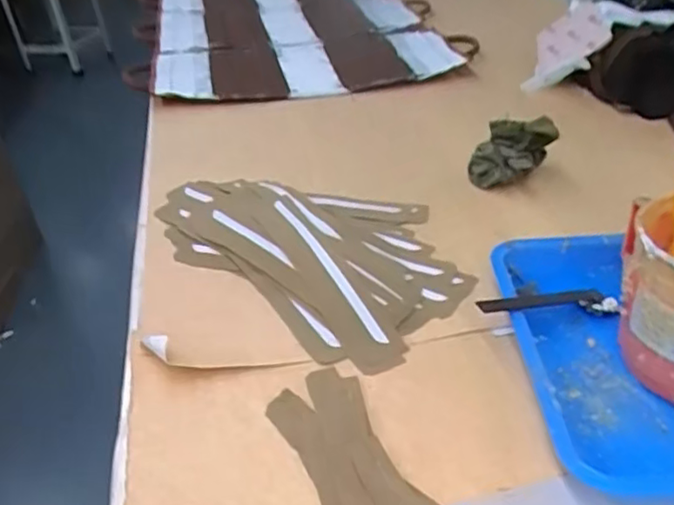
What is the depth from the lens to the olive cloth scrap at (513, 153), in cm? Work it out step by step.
Edge pixels: (470, 181), (557, 128)
Real size parallel to the image plane ~ 12.0 cm
Size in pixels = sqrt((557 - 470)**2 + (181 - 128)**2) = 102 px
Focal length ~ 640 px
Depth = focal length * real size / size in pixels = 640 * 12.0 / 102 = 75.3 cm
